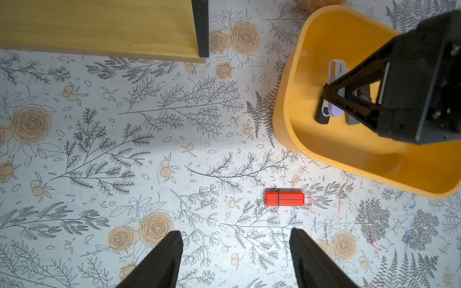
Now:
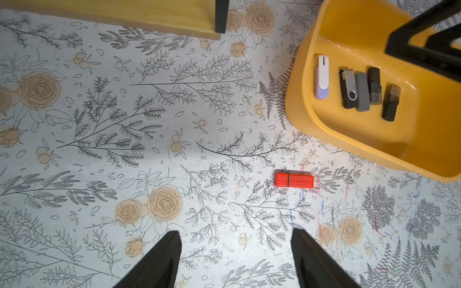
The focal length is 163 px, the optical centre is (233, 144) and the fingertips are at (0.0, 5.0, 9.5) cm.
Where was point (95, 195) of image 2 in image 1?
[88, 224]
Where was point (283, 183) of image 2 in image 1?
[273, 202]
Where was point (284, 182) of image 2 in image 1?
[274, 201]
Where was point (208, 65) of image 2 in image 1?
[194, 89]
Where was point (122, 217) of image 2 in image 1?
[115, 244]
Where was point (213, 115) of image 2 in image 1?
[201, 138]
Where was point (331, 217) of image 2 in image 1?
[324, 232]
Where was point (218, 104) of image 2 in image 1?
[206, 127]
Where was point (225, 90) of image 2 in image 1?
[212, 112]
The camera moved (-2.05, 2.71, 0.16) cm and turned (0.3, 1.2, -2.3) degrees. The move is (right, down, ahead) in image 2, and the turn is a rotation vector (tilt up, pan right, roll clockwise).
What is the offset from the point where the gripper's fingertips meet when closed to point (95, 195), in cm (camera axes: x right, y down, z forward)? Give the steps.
Same point in image 1: (88, 224)
Lens distortion: small, but non-square pixels can throw off triangulation
Depth by eye ≈ 18.3 cm
Right of the camera ≈ -15.6 cm
Down from the camera ≈ 5.4 cm
Offset = (right, down, depth) - fingertips = (-15.6, 5.4, 18.3) - (0.0, 5.0, 9.5) = (-15.6, 0.4, 8.8) cm
Between the fingers? no
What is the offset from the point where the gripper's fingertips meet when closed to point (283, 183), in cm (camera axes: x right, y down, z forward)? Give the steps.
Same point in image 1: (273, 202)
Lens distortion: small
Without the rotation = (273, 202) rotated by (-0.3, -1.2, 2.3) degrees = (267, 204)
Shift in y = 204 - 183 = 21 px
Pixels from centre = 204 - 144 = 60 px
Depth = (focal length · move down - pixels from centre · move ahead) / shift = (163 · 2.71 - 60 · 0.16) / 21 = (441.73 - 9.6) / 21 = 432.13 / 21 = 20.6 cm
Right of the camera ≈ 6.4 cm
Down from the camera ≈ 4.6 cm
Offset = (right, down, depth) - fingertips = (6.4, 4.6, 20.6) - (0.0, 5.0, 9.5) = (6.4, -0.4, 11.1) cm
Between the fingers? no
